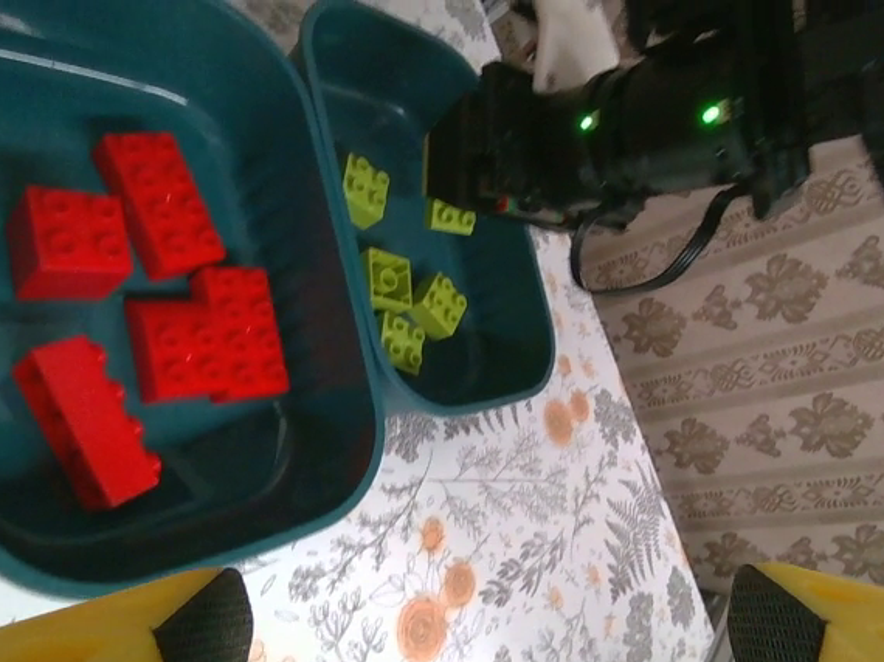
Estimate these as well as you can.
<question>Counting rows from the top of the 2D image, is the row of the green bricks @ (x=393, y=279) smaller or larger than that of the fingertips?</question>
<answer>The row number is smaller for the green bricks @ (x=393, y=279).</answer>
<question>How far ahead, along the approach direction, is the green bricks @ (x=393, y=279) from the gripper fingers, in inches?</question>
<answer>Close to 11.5 in.</answer>
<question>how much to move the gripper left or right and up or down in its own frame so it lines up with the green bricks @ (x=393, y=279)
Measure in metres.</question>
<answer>Go 0.055 m to the left and 0.039 m down.</answer>
